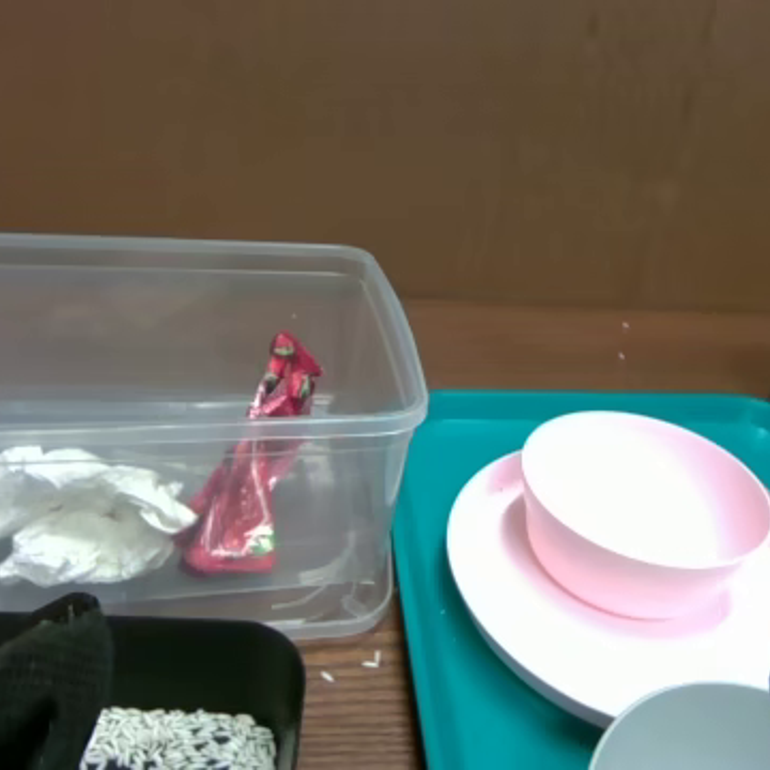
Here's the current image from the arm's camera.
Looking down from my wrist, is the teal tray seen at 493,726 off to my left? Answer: No.
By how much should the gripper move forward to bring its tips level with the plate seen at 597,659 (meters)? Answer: Roughly 0.141 meters.
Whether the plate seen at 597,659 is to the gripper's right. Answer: Yes.
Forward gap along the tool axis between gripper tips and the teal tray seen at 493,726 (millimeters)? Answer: Roughly 112 millimeters.
